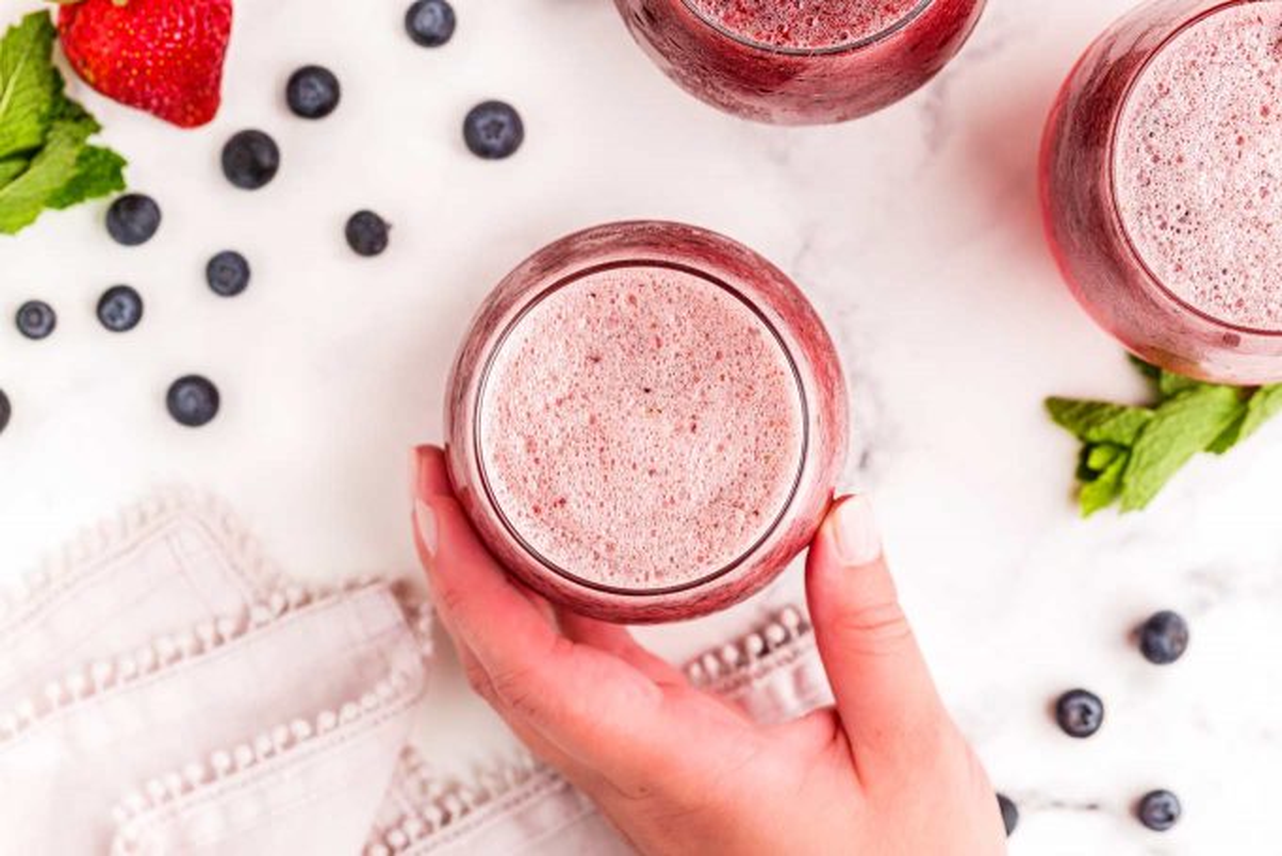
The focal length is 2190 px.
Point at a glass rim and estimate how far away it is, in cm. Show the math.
Position in the image: (513, 526)
Opposite edges: (491, 349), (788, 511)
Size in the image = √((788 - 491)² + (511 - 349)²) = 338 px
Real size ≈ 7.2 cm
Depth = focal length × real size / size in the image = 2190 × 7.2 / 338 = 46.7 cm
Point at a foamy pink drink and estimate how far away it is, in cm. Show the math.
Position in the image: (645, 423)
Opposite edges: (558, 600), (732, 242)
Size in the image = √((732 - 558)² + (600 - 242)²) = 398 px
Real size ≈ 8.4 cm
Depth = focal length × real size / size in the image = 2190 × 8.4 / 398 = 46.2 cm
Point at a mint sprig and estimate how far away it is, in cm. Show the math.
Position in the image: (1156, 434)
Opposite edges: (1079, 462), (1281, 391)
Size in the image = √((1281 - 1079)² + (462 - 391)²) = 214 px
Real size ≈ 5.4 cm
Depth = focal length × real size / size in the image = 2190 × 5.4 / 214 = 55.3 cm
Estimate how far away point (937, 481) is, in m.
0.555
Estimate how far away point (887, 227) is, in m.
0.549
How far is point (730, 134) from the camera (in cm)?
54.8
